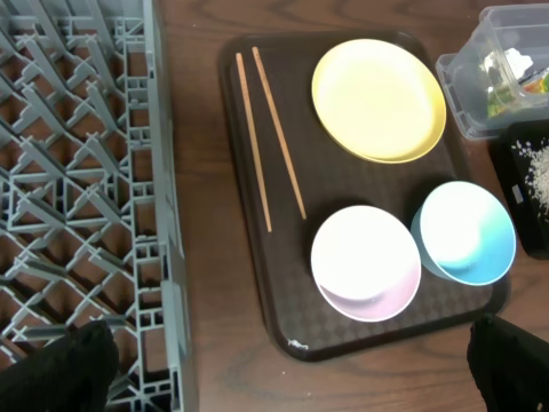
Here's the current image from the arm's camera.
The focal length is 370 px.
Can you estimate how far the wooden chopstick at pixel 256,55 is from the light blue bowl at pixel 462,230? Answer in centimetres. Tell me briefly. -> Roughly 34.3 centimeters in a straight line.
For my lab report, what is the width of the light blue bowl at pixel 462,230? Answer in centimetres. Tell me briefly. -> Just about 12.2 centimeters.
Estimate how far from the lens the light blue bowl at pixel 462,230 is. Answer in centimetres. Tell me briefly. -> About 45.7 centimeters from the camera.
